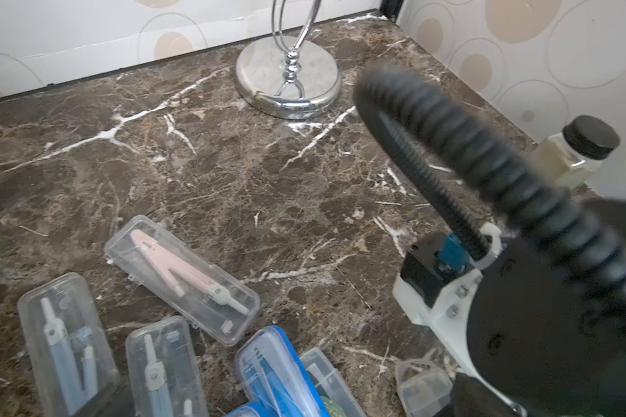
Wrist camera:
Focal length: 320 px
distance left right from fingers to the case near (208,296)? Tell me briefly.
It comes to 2.7 inches left.

What left-right shift would put the TCP in line with the chrome stand near (288,72)? Tell me briefly.
About 0.2 inches left.

Would a 4 inches advance of the TCP along its approach vector fall short of the marble near (288,201)? True or false?
True.

